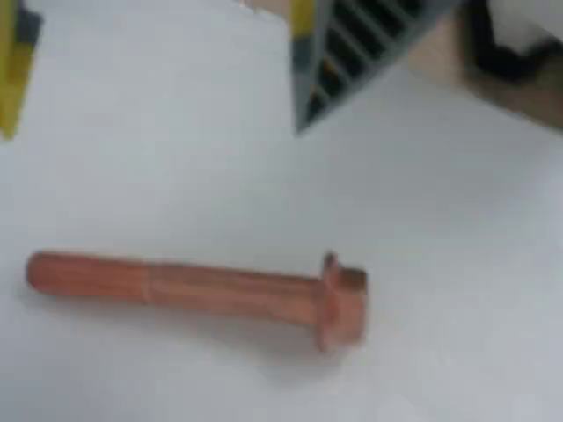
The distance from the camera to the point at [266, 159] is 196 millimetres.
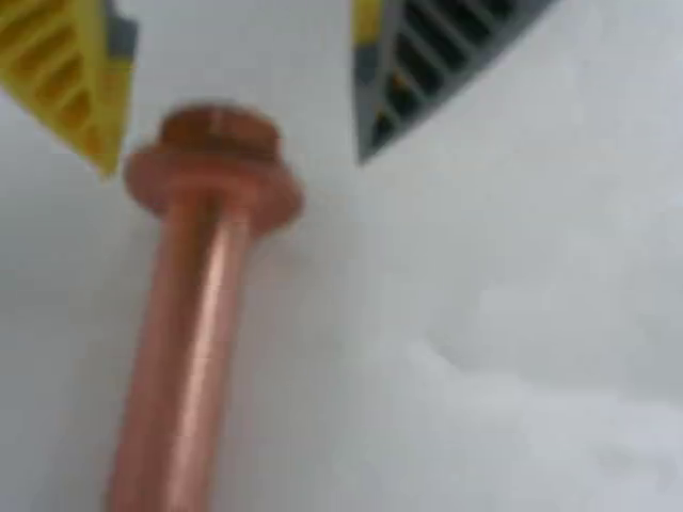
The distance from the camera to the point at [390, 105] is 87 millimetres.
